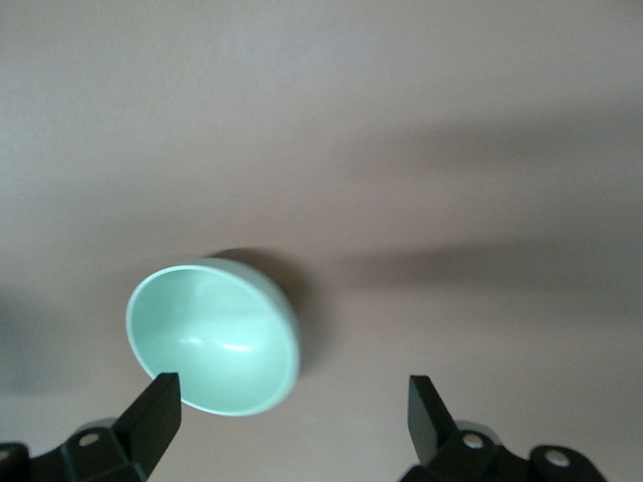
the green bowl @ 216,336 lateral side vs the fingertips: left
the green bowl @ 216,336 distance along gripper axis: 16cm
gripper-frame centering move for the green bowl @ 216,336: 8cm left / 4cm down
